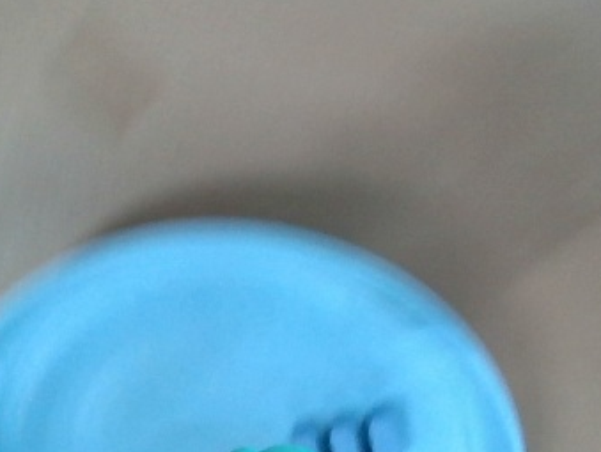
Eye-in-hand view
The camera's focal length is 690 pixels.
Is point (490,236) nearer than 16 centimetres to the camera or not?
=> no
Is point (456,220) nearer than 15 centimetres to the camera or not?
=> no
Is point (343,130) nearer than 50 centimetres to the camera or not?
=> yes
Is point (348,341) nearer than 10 centimetres to the camera or not?
=> no
Is point (160,114) nearer than 44 centimetres to the camera or not?
=> yes
Is point (499,399) nearer than 13 centimetres to the camera or not?
=> no
Guess how far point (133,328) is from the lens. (Unit: centimetres) Roughly is fine. Tell me briefly.
=> It's 22 centimetres away.
